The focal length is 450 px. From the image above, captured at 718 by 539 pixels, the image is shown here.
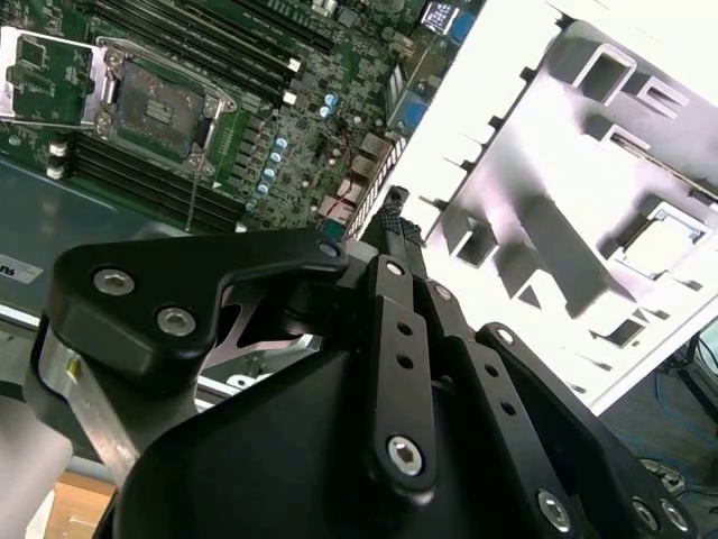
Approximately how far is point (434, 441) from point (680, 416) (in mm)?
2090

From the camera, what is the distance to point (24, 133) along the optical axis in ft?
1.128

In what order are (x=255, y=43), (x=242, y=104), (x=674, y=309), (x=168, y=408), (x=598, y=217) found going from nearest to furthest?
(x=168, y=408), (x=255, y=43), (x=242, y=104), (x=598, y=217), (x=674, y=309)

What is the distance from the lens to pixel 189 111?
329 mm

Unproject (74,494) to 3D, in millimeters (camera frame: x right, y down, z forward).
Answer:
(-539, 434, 839)

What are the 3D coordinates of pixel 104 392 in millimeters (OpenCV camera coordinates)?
(-39, 19, 69)

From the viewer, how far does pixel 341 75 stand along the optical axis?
314 millimetres

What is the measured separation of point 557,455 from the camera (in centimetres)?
9.5

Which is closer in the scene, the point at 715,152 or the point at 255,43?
the point at 255,43

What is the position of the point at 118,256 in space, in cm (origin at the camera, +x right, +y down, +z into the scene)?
(-4.3, -0.2, 8.0)

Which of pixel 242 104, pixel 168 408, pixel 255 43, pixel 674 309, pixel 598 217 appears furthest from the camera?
pixel 674 309

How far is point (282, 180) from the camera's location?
35.6 centimetres

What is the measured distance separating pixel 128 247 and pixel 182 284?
1.3 cm

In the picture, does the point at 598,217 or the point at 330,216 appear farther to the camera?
the point at 598,217

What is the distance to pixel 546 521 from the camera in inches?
2.46

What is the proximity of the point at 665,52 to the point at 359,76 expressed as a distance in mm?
217

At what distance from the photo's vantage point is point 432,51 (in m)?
0.205

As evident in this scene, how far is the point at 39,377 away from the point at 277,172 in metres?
0.288

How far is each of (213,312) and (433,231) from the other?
1.086 ft

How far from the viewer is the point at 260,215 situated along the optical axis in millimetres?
373

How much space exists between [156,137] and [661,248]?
422mm

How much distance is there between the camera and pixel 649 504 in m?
0.078
